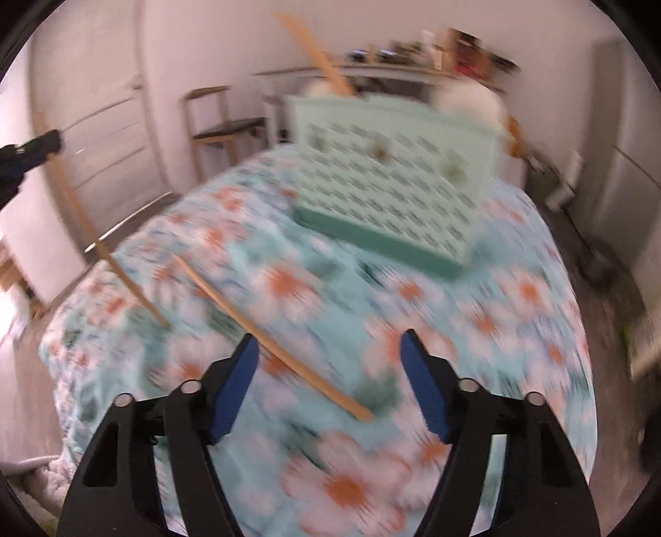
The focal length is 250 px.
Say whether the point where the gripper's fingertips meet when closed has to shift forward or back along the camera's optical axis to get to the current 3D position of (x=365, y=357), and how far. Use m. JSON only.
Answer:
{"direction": "forward", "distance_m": 0.030}

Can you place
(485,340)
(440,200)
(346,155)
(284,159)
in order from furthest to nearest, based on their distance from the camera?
(284,159) > (346,155) > (440,200) > (485,340)

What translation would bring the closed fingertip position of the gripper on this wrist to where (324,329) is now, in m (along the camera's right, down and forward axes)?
(-0.003, 0.003, 0.046)

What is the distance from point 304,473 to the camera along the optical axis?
0.105 m

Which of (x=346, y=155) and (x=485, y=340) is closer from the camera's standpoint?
(x=485, y=340)

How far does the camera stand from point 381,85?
5.043ft

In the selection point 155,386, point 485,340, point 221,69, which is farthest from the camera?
point 221,69

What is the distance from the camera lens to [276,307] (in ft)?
0.620

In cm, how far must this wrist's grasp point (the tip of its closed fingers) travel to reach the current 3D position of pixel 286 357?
4.4

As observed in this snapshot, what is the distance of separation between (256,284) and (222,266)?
46mm

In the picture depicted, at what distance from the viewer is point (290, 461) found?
11.1 cm

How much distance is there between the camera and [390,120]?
158mm

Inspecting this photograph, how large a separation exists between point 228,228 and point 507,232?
0.322 m

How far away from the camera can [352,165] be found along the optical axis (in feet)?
0.666

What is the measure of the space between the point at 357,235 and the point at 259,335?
0.135m

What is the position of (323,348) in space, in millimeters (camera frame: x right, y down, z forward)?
(-2, 50, 165)

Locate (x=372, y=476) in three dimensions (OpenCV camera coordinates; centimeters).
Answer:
(2.5, 11.0, 10.3)

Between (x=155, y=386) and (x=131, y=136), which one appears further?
(x=131, y=136)

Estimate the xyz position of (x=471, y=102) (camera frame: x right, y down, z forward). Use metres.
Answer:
(0.115, -0.136, 0.143)

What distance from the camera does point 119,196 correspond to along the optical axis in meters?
1.227

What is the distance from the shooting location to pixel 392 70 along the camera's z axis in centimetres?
73.3

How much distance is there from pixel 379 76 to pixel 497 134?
973 millimetres

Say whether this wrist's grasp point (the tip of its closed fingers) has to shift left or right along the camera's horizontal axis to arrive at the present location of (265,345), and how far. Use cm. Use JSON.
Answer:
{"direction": "left", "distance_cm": 4.3}

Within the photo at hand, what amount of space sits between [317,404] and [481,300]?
15.8cm

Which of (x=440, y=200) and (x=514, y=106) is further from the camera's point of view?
(x=514, y=106)

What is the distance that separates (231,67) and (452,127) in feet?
6.275

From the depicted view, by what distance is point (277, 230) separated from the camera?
0.257m
